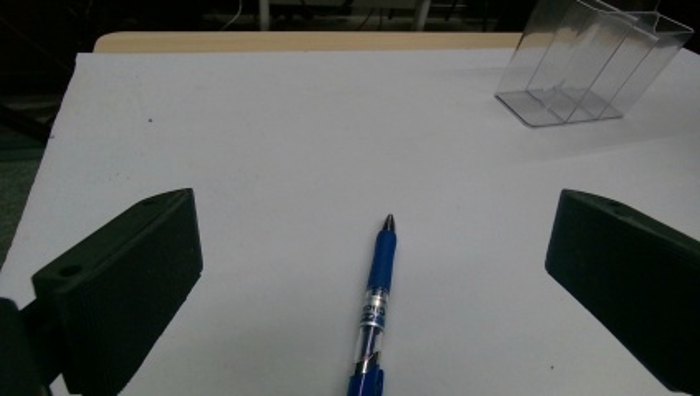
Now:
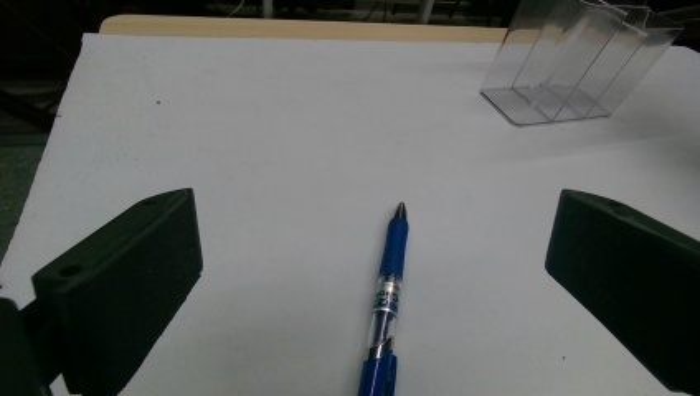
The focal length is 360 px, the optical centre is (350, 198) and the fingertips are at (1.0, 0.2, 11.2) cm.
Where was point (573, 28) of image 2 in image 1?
[586, 33]
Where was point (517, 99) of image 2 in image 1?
[531, 102]
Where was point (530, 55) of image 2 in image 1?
[544, 59]
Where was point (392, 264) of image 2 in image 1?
[379, 277]
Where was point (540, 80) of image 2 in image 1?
[554, 83]
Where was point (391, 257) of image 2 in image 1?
[379, 270]
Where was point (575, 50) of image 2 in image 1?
[588, 53]
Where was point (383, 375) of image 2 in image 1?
[370, 390]
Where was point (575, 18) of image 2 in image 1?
[587, 24]
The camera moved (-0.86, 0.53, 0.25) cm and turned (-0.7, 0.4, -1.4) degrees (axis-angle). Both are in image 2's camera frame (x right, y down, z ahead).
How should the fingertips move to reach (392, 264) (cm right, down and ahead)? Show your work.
Same point in image 1: (379, 277)
Lens distortion: small
With the camera's turn undone = (379, 277) rotated by (0.7, -0.4, 1.4) degrees = (375, 273)
Disparity in x = 375 - 392 = -17 px
Pixels from centre = 375 - 350 = 25 px
Depth = (focal length · move right - pixels from centre · move ahead) / disparity = (360 · (-0.86) - 25 · 0.25) / (-17) = (-309.6 - 6.25) / (-17) = -315.85 / (-17) = 18.6 cm
Right of the camera = (x - centre x) · depth / focal length = (392 - 350) · 18.6 / 360 = 2.2 cm
Down from the camera = (y - centre y) · depth / focal length = (264 - 198) · 18.6 / 360 = 3.4 cm
From the fingertips = (right, down, depth) - fingertips = (2.2, 3.4, 18.6) - (1.0, 0.2, 11.2) = (1.2, 3.2, 7.4) cm
If I closed now, would that point be between the fingertips? no
